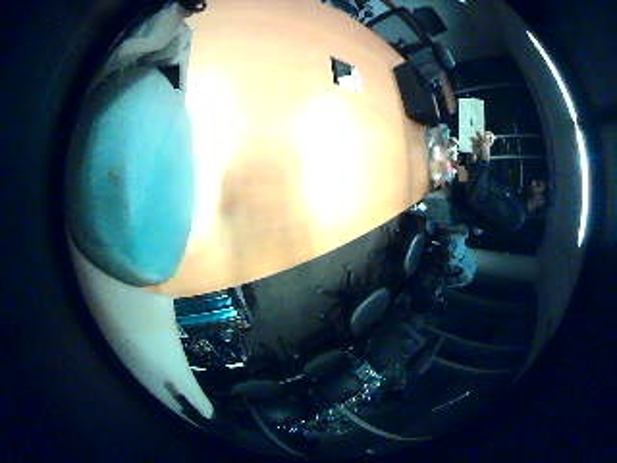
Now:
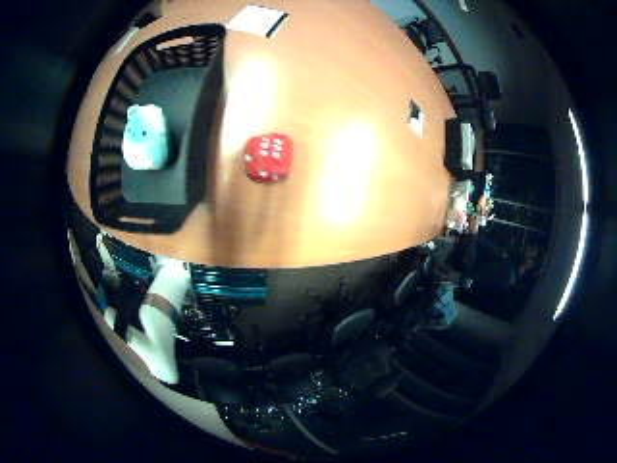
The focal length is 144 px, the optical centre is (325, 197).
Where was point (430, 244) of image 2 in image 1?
[421, 205]
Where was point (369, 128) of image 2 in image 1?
[278, 104]
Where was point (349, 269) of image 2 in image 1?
[350, 253]
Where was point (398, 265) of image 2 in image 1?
[401, 231]
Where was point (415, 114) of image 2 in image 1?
[347, 72]
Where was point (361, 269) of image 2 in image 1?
[363, 249]
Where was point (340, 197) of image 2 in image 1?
[264, 194]
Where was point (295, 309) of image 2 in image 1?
[311, 309]
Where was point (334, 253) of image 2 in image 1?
[286, 255]
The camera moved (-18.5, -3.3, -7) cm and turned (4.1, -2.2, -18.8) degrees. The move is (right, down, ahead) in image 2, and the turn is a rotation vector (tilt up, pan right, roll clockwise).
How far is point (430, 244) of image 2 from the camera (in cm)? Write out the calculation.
In image 1: (421, 205)
Lens distortion: too large to triangulate
Estimated depth ≈ 97.0 cm
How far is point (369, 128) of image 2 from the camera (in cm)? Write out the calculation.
In image 1: (278, 104)
Lens distortion: too large to triangulate
Estimated depth ≈ 45.6 cm
